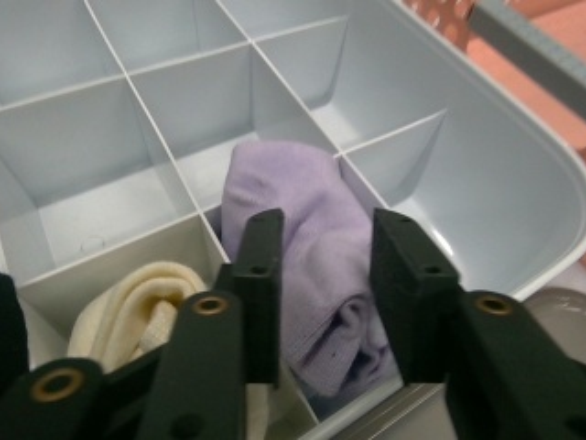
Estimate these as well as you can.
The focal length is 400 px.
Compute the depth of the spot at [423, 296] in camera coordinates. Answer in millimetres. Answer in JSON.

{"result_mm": 71}

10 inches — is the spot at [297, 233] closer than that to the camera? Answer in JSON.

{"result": true}

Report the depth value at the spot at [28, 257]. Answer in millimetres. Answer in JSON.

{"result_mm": 142}

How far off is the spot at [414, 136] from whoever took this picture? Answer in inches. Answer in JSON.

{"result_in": 7.1}

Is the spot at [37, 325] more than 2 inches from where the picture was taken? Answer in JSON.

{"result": true}

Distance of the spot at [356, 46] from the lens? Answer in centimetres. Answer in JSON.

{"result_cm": 21.5}

